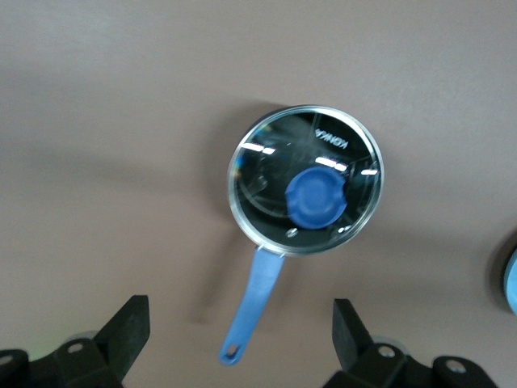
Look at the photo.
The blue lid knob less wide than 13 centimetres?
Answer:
Yes.
